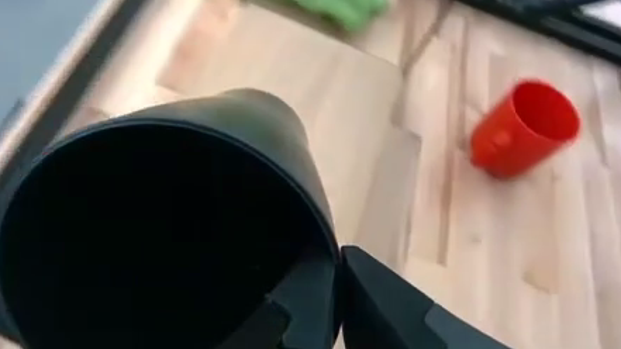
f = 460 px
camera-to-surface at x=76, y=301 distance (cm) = 12.6
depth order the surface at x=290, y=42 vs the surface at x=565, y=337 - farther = surface at x=290, y=42
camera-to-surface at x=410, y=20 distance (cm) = 65.4
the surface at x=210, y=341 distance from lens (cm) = 14.6
